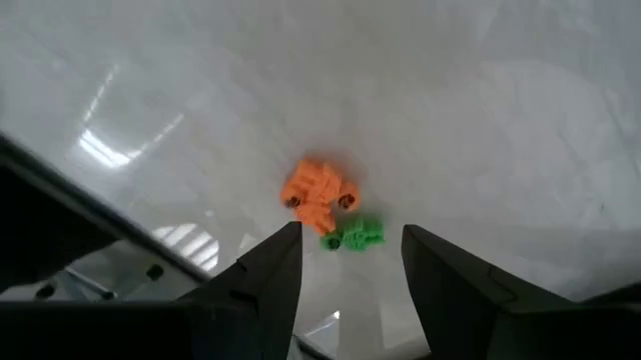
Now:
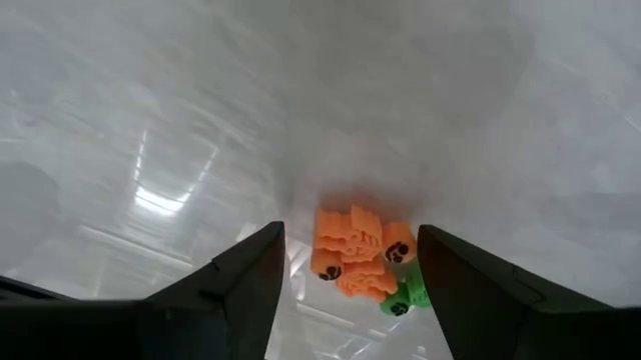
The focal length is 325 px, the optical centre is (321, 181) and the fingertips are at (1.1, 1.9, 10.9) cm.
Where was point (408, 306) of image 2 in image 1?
[340, 243]
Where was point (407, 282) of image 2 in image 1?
[344, 225]
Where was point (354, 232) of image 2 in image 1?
[322, 180]
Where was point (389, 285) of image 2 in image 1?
[330, 223]
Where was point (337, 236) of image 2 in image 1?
[310, 178]
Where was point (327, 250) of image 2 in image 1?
[298, 186]
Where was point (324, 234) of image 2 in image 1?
[301, 175]
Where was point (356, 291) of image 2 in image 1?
[306, 221]
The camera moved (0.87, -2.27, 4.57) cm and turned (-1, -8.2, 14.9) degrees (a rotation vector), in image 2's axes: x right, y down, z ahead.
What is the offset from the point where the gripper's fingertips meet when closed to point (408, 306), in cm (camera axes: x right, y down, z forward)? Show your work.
In image 1: (340, 243)
Lens distortion: small
Corrected for the turn = (340, 243) rotated by (1, 8.2, -14.9) degrees = (402, 225)
Parallax in y = 225 - 306 = -81 px
Pixels from centre = 225 - 181 = 44 px
Depth = (focal length * move down - pixels from centre * move ahead) / parallax = (325 * (-2.27) - 44 * 4.57) / (-81) = (-737.75 - 201.08) / (-81) = -938.83 / (-81) = 11.6 cm
Right of the camera = (x - centre x) * depth / focal length = (408 - 321) * 11.6 / 325 = 3.1 cm
Down from the camera = (y - centre y) * depth / focal length = (306 - 181) * 11.6 / 325 = 4.5 cm
From the fingertips = (right, down, depth) - fingertips = (3.1, 4.5, 11.6) - (1.1, 1.9, 10.9) = (2.0, 2.6, 0.7) cm
Would closing now pinch that exact spot? no
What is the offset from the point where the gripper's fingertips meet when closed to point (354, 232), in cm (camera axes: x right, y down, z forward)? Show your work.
In image 1: (322, 180)
Lens distortion: small
Corrected for the turn = (322, 180) rotated by (1, 8.2, -14.9) degrees = (367, 168)
Parallax in y = 168 - 232 = -64 px
Pixels from centre = 168 - 181 = -13 px
Depth = (focal length * move down - pixels from centre * move ahead) / parallax = (325 * (-2.27) - (-13) * 4.57) / (-64) = (-737.75 - (-59.41)) / (-64) = -678.34 / (-64) = 10.6 cm
Right of the camera = (x - centre x) * depth / focal length = (354 - 321) * 10.6 / 325 = 1.1 cm
Down from the camera = (y - centre y) * depth / focal length = (232 - 181) * 10.6 / 325 = 1.7 cm
From the fingertips = (right, down, depth) - fingertips = (1.1, 1.7, 10.6) - (1.1, 1.9, 10.9) = (0.0, -0.2, -0.3) cm
Would closing now pinch that exact spot? yes
